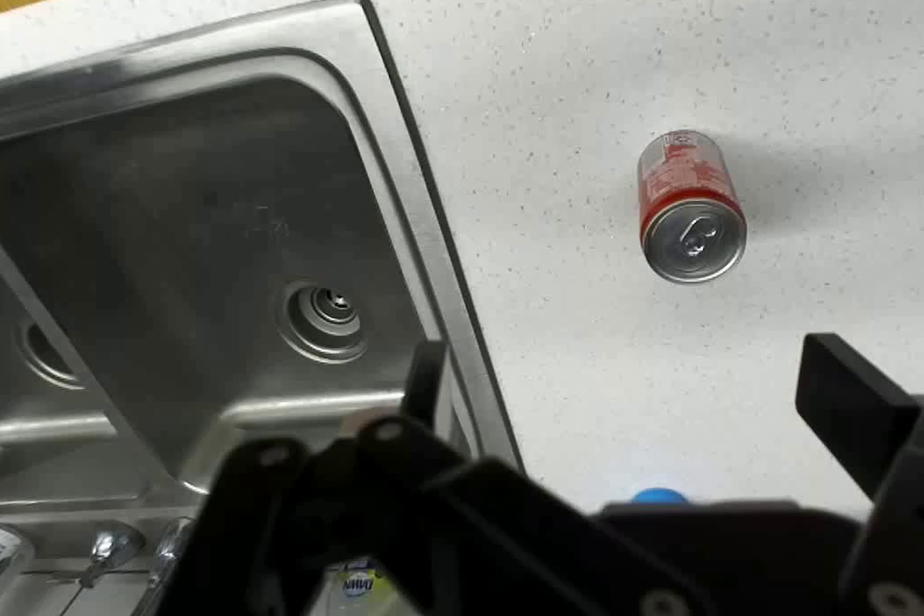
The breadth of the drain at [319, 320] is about 101 millimetres.
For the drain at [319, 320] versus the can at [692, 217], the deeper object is the drain.
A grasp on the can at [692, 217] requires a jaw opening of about 52 millimetres.
